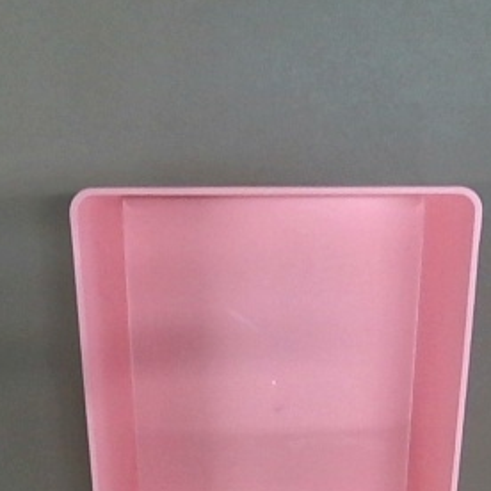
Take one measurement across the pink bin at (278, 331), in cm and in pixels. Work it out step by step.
True size ≈ 24.3 cm
Edge pixels: (88, 415), (461, 415)
Apparent size = 461 - 88 = 373 px
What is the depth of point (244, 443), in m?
0.55
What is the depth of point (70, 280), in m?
0.52
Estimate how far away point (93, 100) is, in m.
0.48
